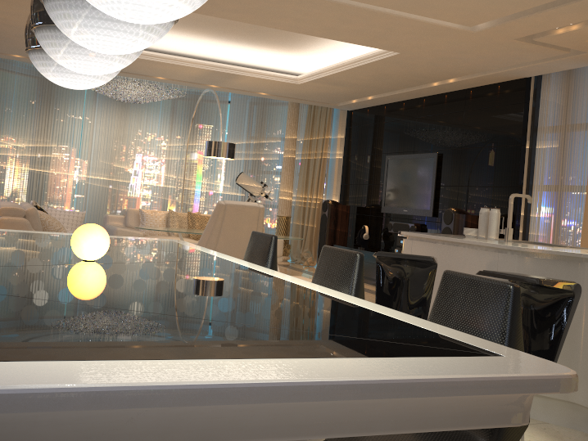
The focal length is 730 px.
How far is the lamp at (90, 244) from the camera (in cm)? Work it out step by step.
Opposite edges: (70, 243), (109, 243)
Actual span ≈ 13.3 cm
Apparent span = 109 − 70 = 39 px
Depth = focal length × actual span ÷ apparent span = 730 × 13.3 ÷ 39 = 248.9 cm
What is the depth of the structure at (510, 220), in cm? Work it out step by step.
Opposite edges: (514, 193), (510, 240)
Actual span ≈ 30.6 cm
Apparent span = √((514 − 510)² + (240 − 193)²) = 47 px
Depth = focal length × actual span ÷ apparent span = 730 × 30.6 ÷ 47 = 475.3 cm
